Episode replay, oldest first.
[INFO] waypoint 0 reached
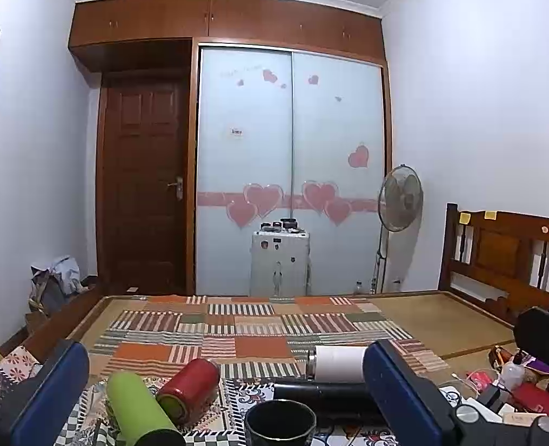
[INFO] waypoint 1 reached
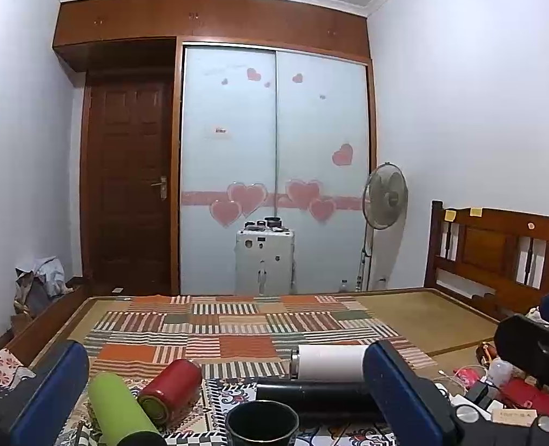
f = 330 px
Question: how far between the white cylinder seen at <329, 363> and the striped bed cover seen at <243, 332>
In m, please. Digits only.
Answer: 0.76

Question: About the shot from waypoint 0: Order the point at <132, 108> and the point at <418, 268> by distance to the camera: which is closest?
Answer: point at <418, 268>

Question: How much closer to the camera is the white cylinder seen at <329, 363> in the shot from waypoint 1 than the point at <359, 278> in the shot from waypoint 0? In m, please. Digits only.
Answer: 2.11

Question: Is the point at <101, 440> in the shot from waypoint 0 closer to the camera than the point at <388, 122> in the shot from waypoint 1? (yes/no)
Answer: Yes

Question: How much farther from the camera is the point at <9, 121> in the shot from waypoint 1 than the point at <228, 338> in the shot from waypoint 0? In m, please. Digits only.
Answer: 0.33

